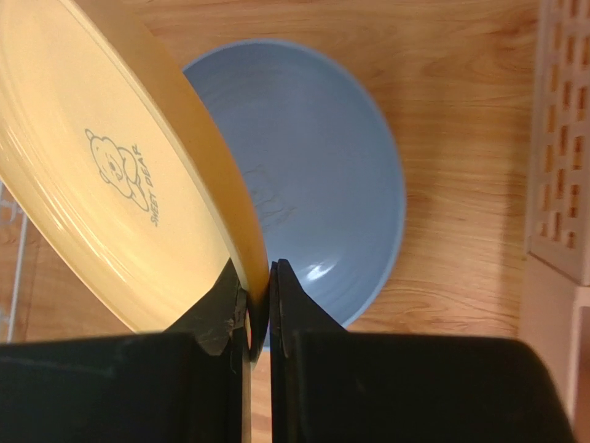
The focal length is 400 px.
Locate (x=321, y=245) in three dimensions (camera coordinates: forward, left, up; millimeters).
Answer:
(274, -17, -16)

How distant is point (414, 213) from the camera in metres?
0.264

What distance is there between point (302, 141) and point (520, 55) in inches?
5.41

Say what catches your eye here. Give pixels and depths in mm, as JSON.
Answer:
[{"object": "yellow plate", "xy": [77, 157], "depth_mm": 175}, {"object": "blue plate", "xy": [318, 185], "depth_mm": 273}]

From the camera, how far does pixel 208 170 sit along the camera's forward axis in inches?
3.59

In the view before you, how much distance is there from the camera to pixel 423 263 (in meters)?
0.265

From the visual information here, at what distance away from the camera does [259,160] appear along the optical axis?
284 millimetres

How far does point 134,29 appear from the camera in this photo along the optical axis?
87 mm

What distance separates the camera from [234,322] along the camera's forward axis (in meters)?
0.086

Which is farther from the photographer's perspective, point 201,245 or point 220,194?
point 201,245

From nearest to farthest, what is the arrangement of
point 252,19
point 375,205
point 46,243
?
point 375,205 → point 252,19 → point 46,243

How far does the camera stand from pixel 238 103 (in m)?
0.280

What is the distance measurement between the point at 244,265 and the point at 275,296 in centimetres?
1.1

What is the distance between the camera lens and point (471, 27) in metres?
0.244

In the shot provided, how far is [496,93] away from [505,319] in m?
0.137

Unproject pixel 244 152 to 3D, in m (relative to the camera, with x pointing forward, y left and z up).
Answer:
(0.285, 0.037, 0.050)

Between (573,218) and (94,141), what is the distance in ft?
0.674

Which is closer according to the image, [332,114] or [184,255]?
[184,255]
